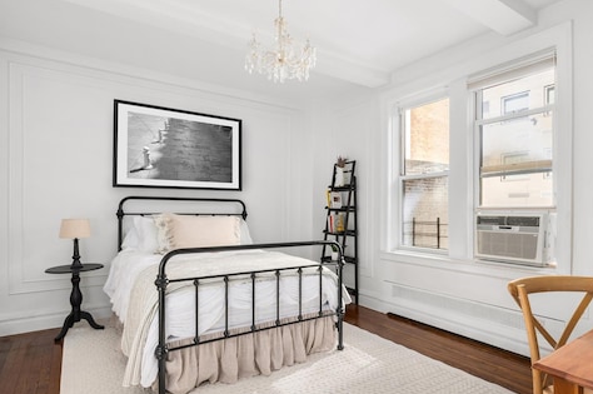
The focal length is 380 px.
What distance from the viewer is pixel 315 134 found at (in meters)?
5.21

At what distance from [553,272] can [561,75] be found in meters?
1.44

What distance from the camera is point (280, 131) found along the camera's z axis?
16.9ft

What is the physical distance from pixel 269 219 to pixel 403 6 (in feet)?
9.87

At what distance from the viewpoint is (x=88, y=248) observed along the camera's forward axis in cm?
390

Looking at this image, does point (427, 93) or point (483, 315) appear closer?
point (483, 315)

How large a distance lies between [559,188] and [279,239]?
11.0 ft

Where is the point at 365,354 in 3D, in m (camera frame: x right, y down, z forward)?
(0.55, 1.23, 2.84)

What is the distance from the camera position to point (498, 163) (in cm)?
309

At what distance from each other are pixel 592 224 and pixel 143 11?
352 centimetres

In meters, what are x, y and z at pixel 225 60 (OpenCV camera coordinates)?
(-0.69, -1.35, 3.89)

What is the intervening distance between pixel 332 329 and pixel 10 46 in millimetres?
3706

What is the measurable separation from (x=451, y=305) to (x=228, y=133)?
10.3 feet

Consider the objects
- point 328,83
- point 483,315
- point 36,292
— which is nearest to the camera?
point 483,315

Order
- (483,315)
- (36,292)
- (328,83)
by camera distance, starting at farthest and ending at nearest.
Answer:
(328,83), (36,292), (483,315)

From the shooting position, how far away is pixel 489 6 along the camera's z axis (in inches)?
101

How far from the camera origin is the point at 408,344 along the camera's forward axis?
120 inches

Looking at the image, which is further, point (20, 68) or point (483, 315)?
point (20, 68)

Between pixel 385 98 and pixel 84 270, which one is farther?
pixel 385 98

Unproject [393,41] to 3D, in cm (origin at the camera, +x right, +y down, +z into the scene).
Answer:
(89, -141, 342)

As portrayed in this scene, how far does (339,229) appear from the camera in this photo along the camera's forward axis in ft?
15.1

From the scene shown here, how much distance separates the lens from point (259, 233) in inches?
194

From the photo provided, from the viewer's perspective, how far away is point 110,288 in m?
3.62
